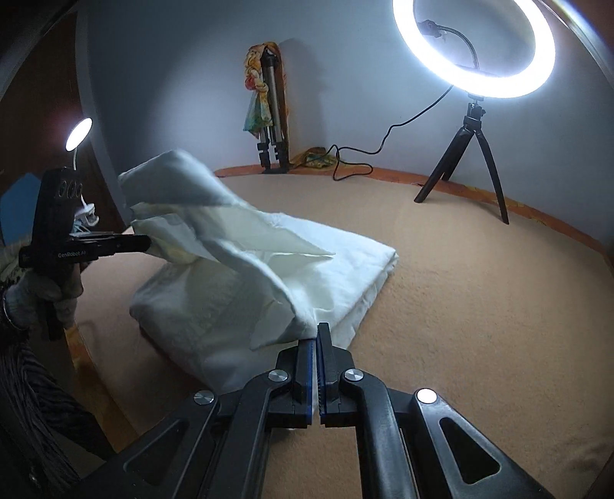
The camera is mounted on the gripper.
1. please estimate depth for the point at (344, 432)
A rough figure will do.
Around 14 cm
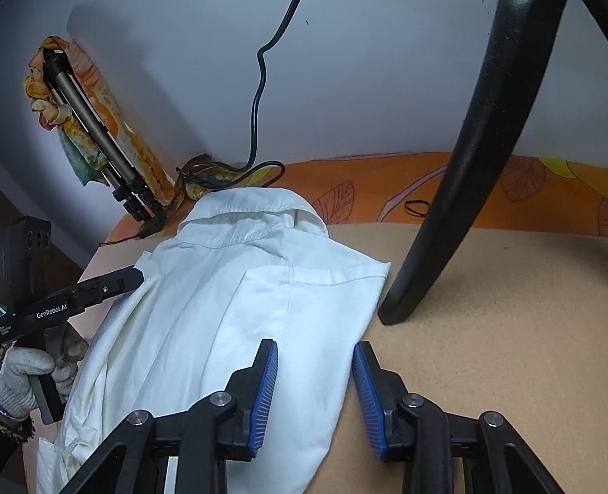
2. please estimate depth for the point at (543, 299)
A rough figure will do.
Around 10 cm
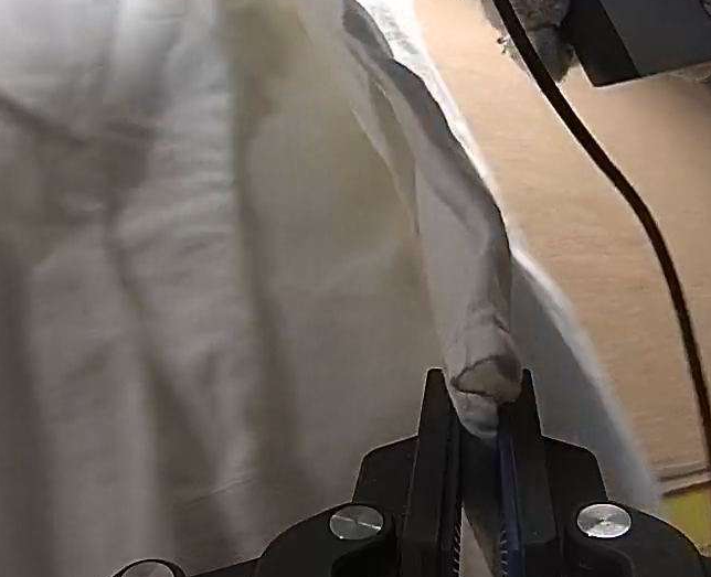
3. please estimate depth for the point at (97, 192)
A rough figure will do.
Around 18 cm
